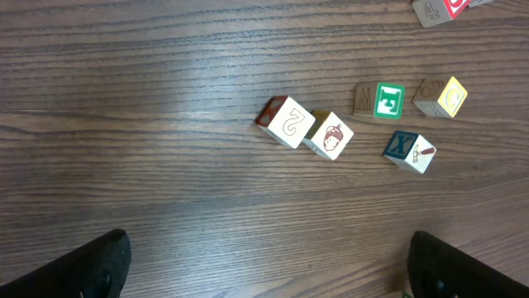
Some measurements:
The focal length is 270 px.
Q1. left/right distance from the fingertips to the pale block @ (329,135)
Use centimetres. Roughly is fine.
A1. 5 centimetres to the right

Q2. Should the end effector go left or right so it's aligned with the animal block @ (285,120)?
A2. right

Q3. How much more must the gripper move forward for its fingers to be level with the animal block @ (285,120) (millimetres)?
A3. 123 millimetres

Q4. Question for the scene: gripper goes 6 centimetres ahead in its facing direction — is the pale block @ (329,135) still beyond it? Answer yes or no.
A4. yes

